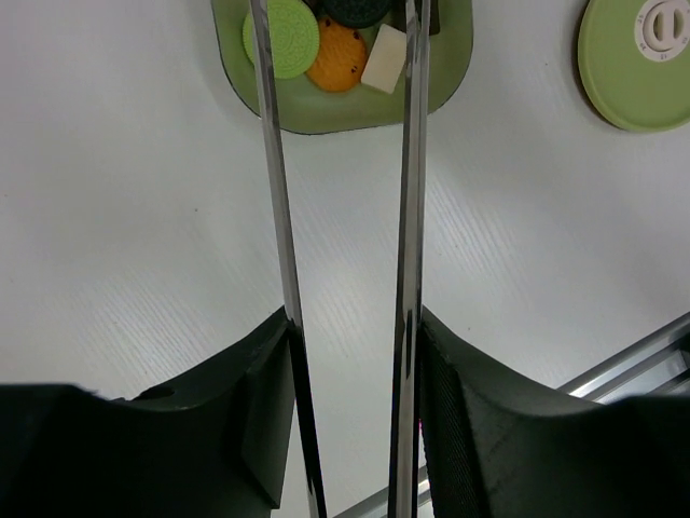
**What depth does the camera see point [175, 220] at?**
27.0 centimeters.

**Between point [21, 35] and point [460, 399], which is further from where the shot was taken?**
Point [21, 35].

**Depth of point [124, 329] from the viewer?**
27.8 centimeters.

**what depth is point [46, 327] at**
27.1 centimeters.

